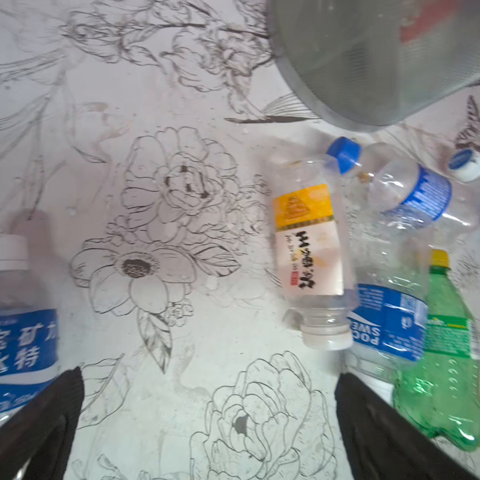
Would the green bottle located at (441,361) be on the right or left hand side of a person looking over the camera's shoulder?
Right
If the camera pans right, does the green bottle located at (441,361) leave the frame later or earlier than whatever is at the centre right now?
Later
